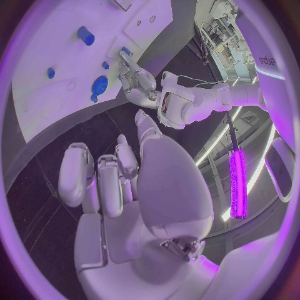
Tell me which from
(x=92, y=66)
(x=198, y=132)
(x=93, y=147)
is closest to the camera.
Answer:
(x=92, y=66)

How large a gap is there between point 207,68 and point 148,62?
1.751 ft

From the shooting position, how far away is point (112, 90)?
1.044ft

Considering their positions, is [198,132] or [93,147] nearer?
[93,147]

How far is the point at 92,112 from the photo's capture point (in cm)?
30.7

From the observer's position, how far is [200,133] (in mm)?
1087

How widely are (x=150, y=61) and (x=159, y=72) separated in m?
0.355

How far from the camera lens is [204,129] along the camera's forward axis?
1073 millimetres

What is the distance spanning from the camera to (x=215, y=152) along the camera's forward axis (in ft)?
8.599

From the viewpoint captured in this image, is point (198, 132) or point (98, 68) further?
point (198, 132)

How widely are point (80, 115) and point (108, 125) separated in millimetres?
601

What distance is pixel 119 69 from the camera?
0.723 ft

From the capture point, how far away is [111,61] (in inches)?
7.15

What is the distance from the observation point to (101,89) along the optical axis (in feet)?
0.718

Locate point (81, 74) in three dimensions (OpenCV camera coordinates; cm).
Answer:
(-15.9, -14.7, 13.6)

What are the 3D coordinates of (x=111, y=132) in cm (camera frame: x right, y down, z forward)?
(-38.0, -14.7, 85.1)

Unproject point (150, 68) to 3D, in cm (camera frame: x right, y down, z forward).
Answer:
(2.0, -39.5, 41.9)

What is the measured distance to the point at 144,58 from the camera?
0.977 ft

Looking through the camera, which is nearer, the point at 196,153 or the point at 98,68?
the point at 98,68

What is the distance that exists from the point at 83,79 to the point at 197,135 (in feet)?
4.298

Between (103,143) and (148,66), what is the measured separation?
666 millimetres

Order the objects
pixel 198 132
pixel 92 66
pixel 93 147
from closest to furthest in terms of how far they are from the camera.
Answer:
pixel 92 66
pixel 93 147
pixel 198 132

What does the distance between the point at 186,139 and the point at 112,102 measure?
100.5 centimetres
